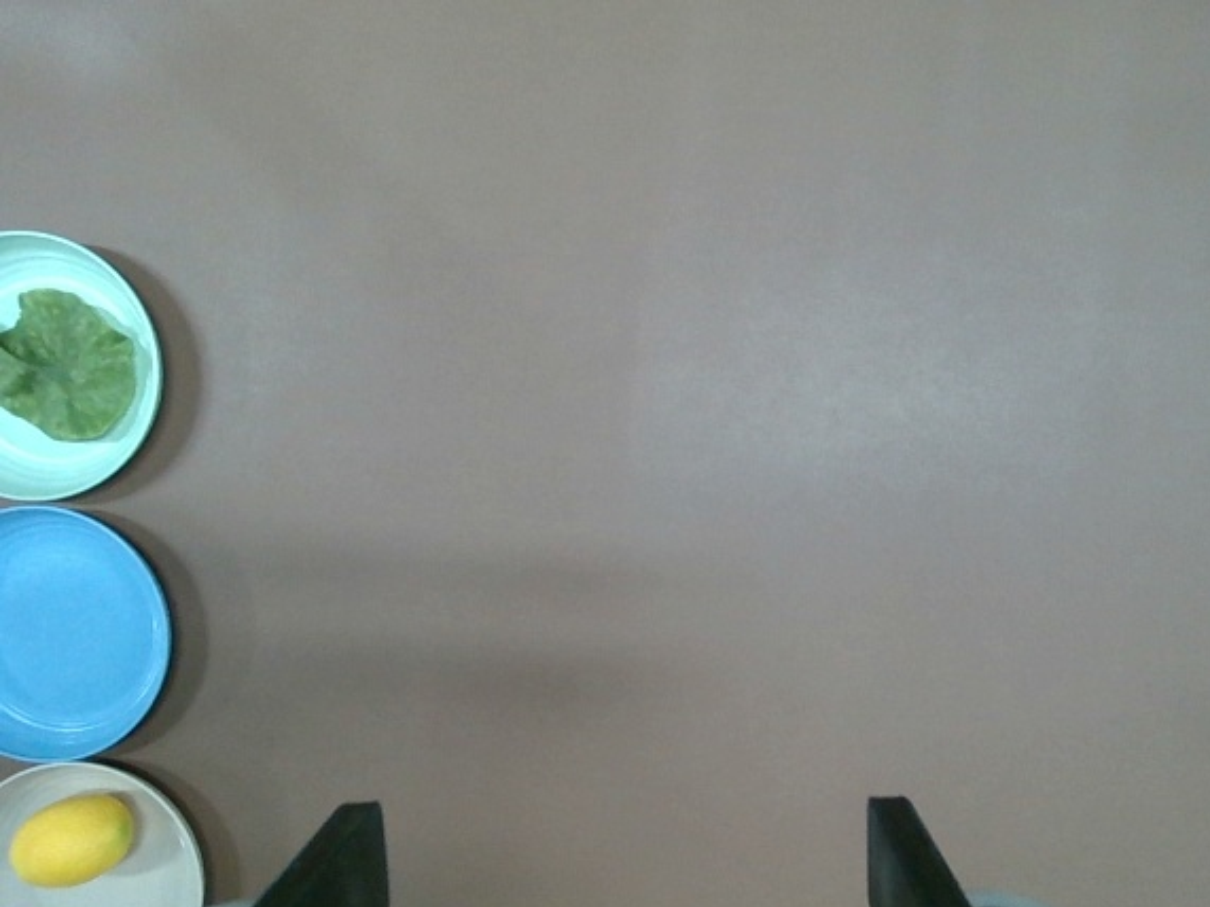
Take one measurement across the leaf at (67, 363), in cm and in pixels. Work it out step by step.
True size ≈ 10.7 cm
Endpoints: (67, 293), (67, 439)
Size in pixels = 439 - 293 = 146 px
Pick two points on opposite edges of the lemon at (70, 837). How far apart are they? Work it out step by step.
True size ≈ 5.9 cm
Endpoints: (57, 804), (87, 881)
Size in pixels = √((87 - 57)² + (881 - 804)²) = 83 px
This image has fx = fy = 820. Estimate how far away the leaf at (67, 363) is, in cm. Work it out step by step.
Distance from the camera = focal length · true size / size in pixels = 820 · 10.7 / 146 = 60.1 cm
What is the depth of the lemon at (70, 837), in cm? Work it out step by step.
Distance from the camera = focal length · true size / size in pixels = 820 · 5.9 / 83 = 58.3 cm
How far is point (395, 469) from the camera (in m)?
0.617
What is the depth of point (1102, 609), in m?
0.604
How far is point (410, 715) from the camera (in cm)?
62.7
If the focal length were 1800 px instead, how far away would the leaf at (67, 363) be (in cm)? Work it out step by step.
Distance from the camera = focal length · true size / size in pixels = 1800 · 10.7 / 146 = 131.9 cm
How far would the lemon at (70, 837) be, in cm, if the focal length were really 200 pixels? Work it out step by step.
Distance from the camera = focal length · true size / size in pixels = 200 · 5.9 / 83 = 14.2 cm
